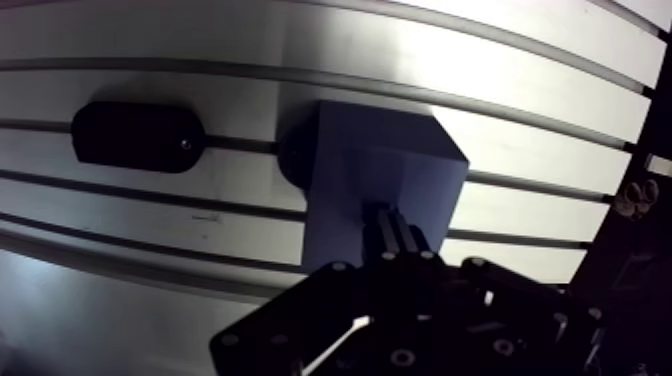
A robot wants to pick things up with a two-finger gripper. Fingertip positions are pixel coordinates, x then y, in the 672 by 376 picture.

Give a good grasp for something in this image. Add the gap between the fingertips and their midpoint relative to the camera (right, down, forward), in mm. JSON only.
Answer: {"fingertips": [[125, 176], [138, 83]], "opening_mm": 72, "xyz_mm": [-131, -41, 238]}

